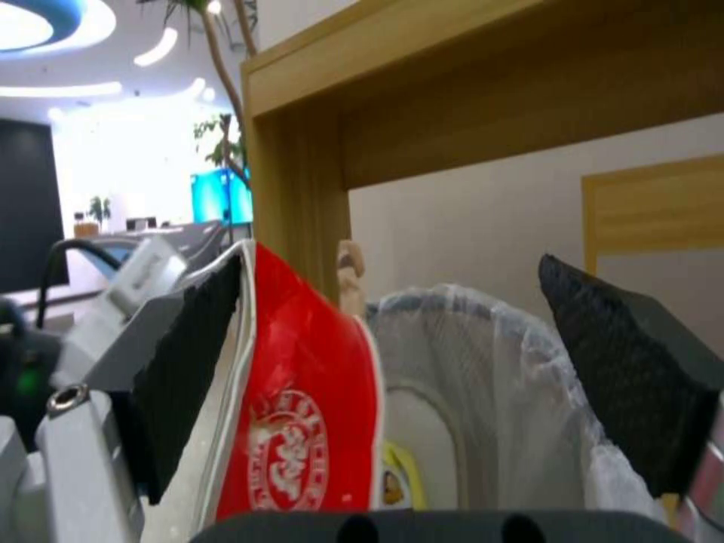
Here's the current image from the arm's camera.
Q: Is pixel 455,406 more distant from the camera than 13in?
A) Yes B) No
A: B) No
Q: please estimate depth for pixel 363,225
A) 59in B) 41in
A: A) 59in
Q: does pixel 320,222 sit further than 20in away from the lens
A) No B) Yes
A: B) Yes
Q: Figure out whether pixel 348,30 or pixel 462,121 is nearer the camera.
A) pixel 462,121 B) pixel 348,30
A: B) pixel 348,30
Q: Find the depth of pixel 329,56.
A) 19in B) 30in C) 48in
A: B) 30in
Q: what depth is pixel 596,69 at
A) 17in B) 33in
A: B) 33in
